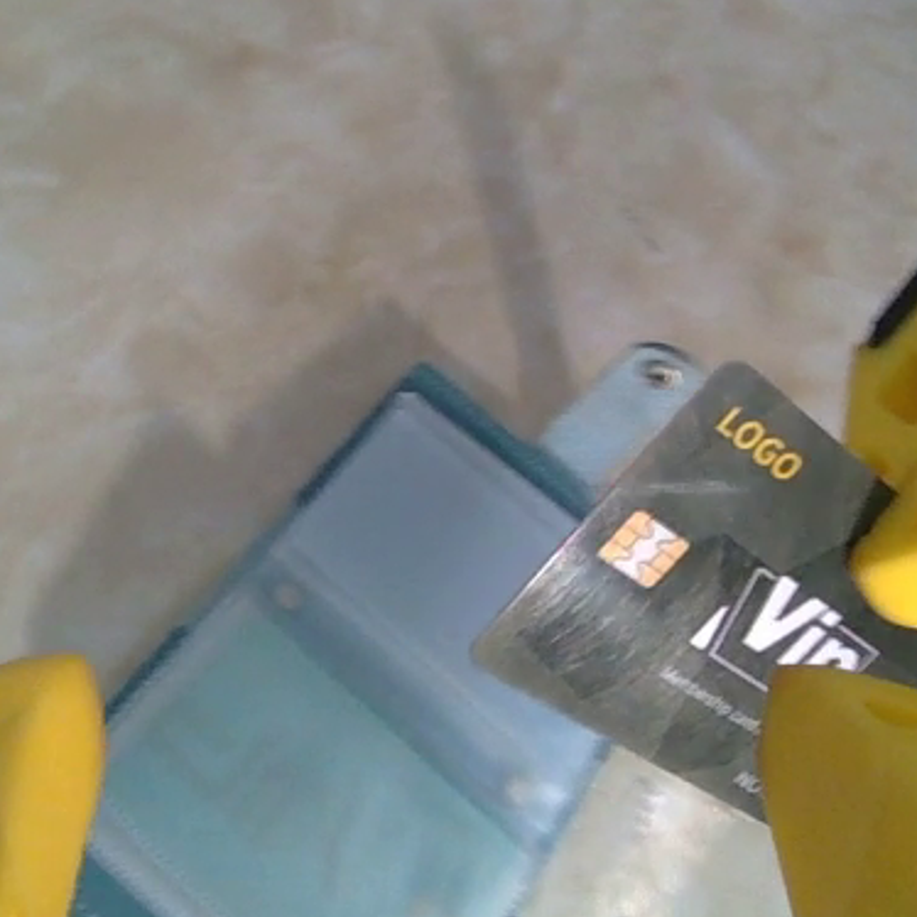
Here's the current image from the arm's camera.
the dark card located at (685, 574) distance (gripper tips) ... 0.05 m.
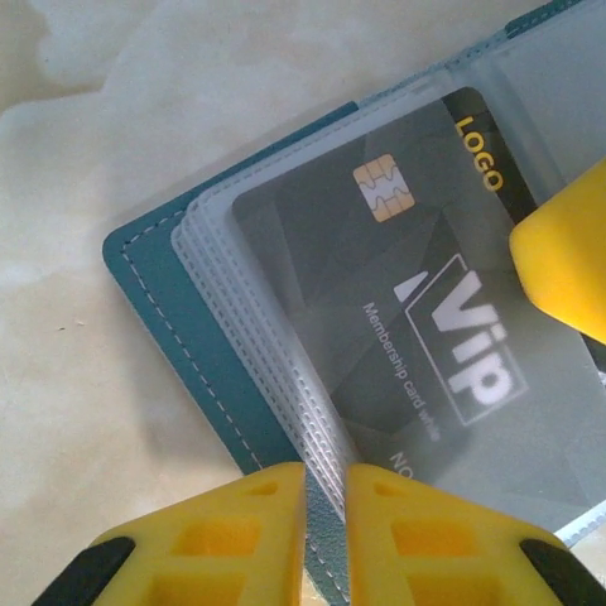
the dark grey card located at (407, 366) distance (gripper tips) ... 0.03 m.
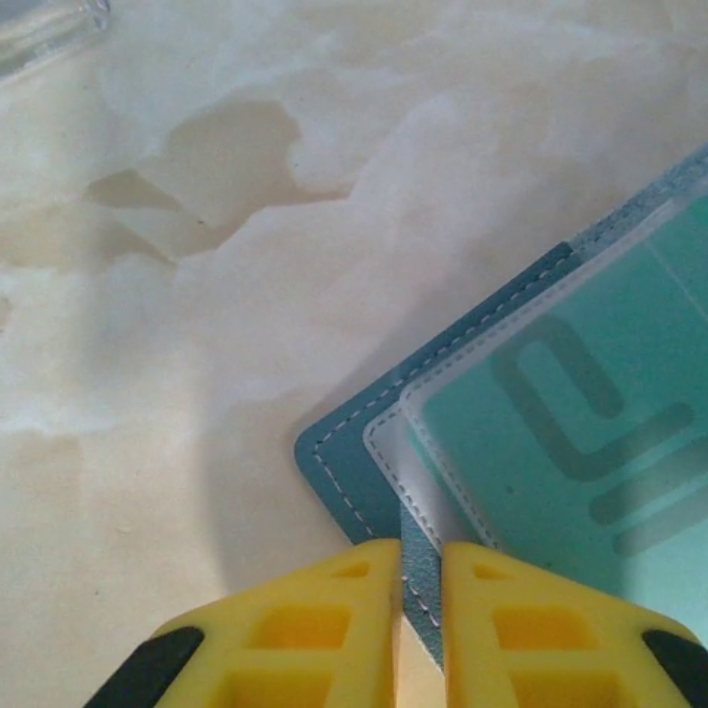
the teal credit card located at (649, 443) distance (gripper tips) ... 0.05 m.
